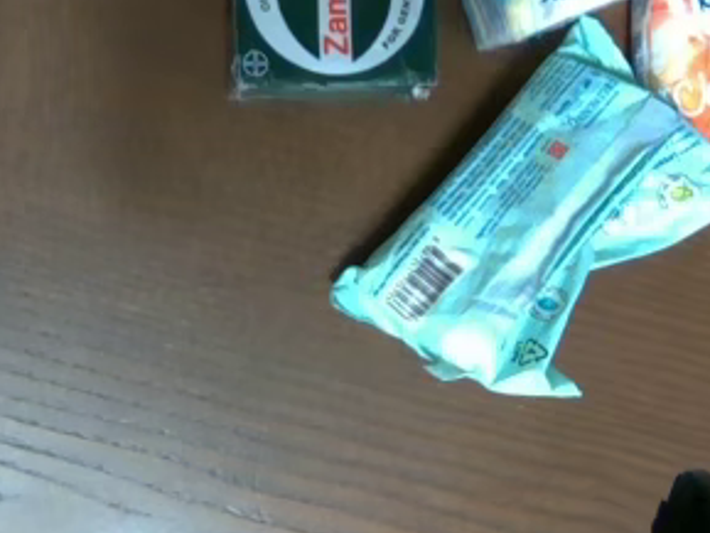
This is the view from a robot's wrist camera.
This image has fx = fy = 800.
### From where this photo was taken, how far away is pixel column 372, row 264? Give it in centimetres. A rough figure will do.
about 25 cm

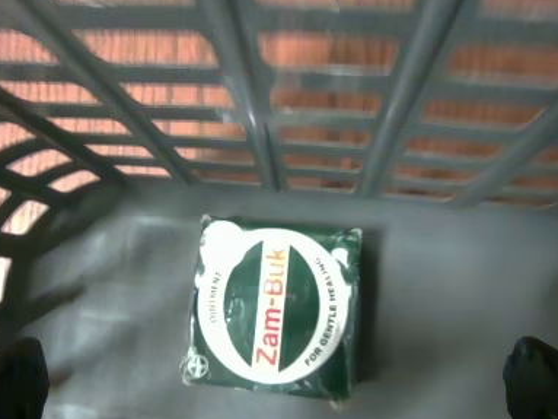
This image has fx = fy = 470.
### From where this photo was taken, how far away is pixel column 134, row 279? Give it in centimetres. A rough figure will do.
about 20 cm

